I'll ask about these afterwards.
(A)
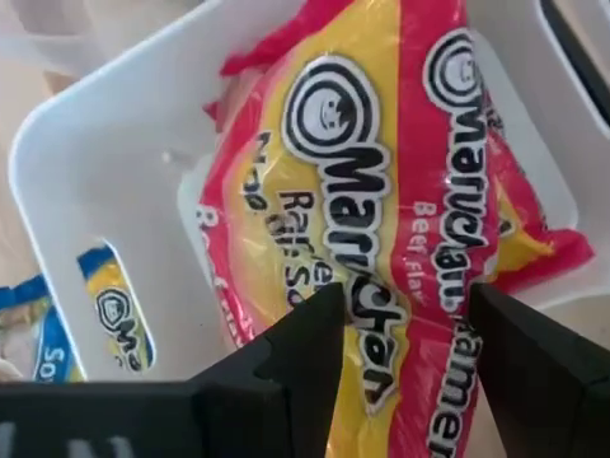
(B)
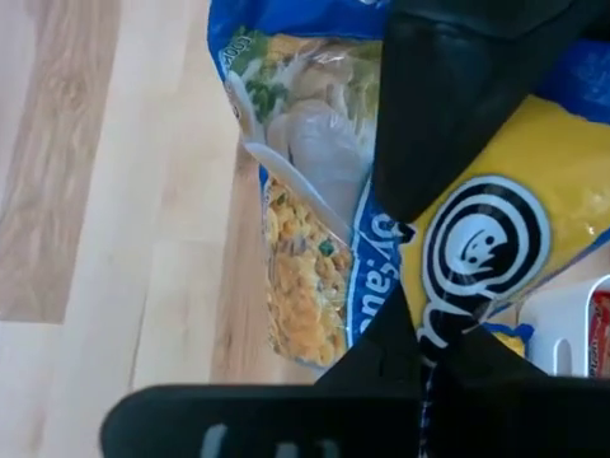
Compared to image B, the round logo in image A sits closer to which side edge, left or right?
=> left
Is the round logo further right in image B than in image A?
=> yes
